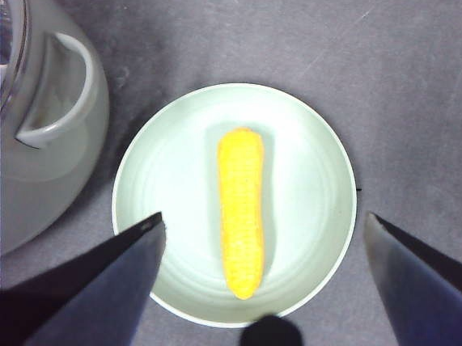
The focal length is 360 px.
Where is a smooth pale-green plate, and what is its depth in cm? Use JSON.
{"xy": [315, 161], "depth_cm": 32.9}
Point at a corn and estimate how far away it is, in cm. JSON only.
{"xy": [241, 211], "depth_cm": 28.6}
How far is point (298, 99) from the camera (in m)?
0.324
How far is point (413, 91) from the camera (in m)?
0.354
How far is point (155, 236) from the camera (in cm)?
11.7
